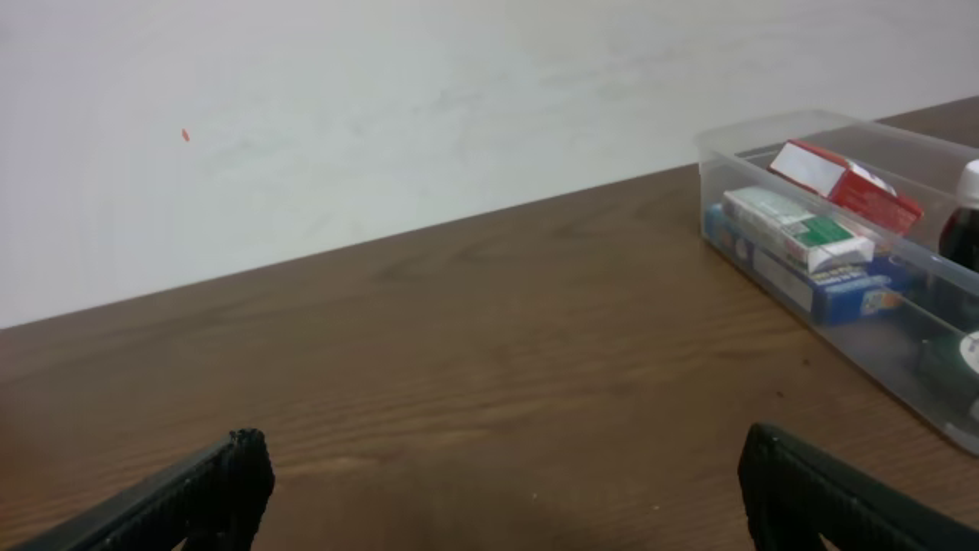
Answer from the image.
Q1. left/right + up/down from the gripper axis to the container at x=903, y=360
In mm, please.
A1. Move the gripper 242 mm right and 100 mm down.

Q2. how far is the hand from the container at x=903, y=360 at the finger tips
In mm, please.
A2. About 312 mm from the container at x=903, y=360.

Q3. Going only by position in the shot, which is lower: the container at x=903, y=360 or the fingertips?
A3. The fingertips are lower in the shot.

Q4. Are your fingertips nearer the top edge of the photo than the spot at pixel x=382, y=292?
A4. No.

